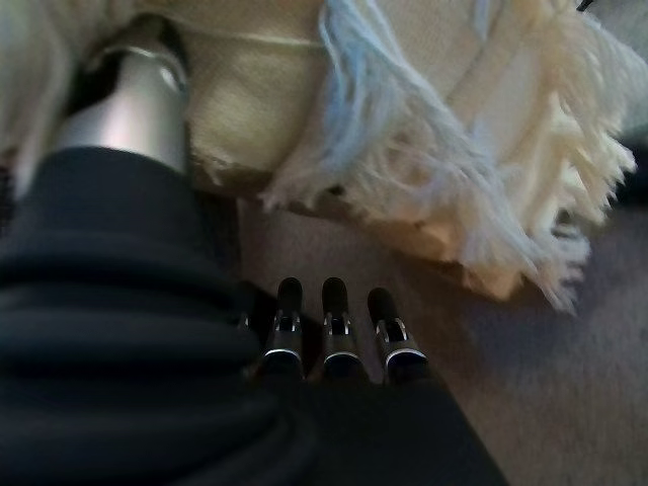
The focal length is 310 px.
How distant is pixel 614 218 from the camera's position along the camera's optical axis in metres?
0.298

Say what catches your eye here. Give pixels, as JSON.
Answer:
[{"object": "cushion", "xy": [456, 132]}]

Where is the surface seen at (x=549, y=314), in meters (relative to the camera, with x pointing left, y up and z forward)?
(-0.235, -0.084, 0.308)

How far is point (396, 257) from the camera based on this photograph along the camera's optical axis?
1.254 ft

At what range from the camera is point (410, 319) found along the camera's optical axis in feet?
1.198

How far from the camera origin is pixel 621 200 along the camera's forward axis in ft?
0.978

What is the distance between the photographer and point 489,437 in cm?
31.6

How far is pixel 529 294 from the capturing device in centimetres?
31.7

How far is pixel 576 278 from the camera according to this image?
303 millimetres

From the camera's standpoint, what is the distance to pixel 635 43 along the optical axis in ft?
0.996
